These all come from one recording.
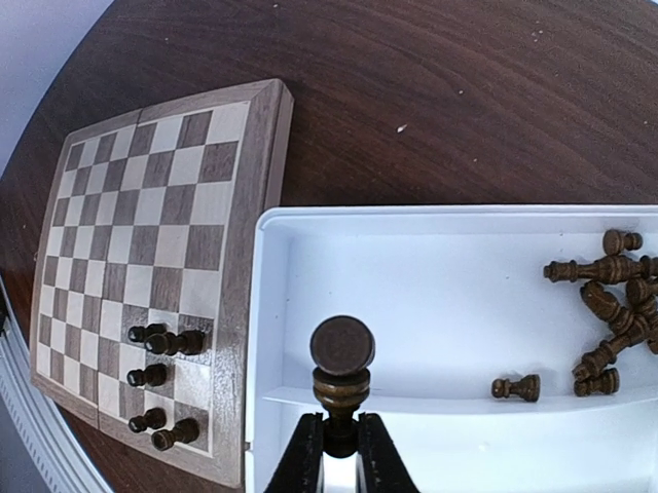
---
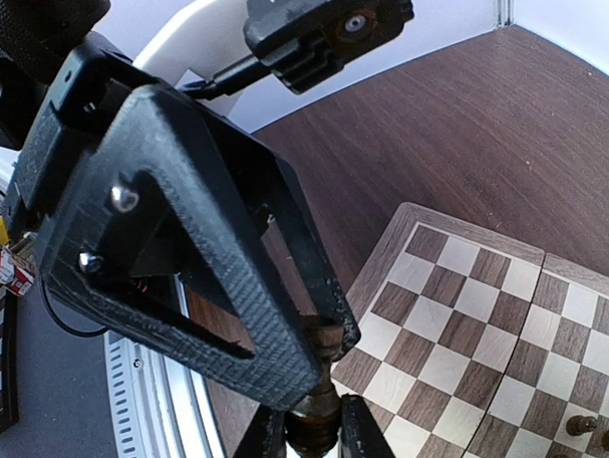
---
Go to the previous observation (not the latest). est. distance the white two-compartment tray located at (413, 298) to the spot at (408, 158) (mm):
91
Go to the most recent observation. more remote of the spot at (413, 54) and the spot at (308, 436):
spot at (413, 54)
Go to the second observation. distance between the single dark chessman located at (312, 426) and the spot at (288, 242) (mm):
63
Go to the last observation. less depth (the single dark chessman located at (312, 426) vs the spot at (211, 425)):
single dark chessman located at (312, 426)
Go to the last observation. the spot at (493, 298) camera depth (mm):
237
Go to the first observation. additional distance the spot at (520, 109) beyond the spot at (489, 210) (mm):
45
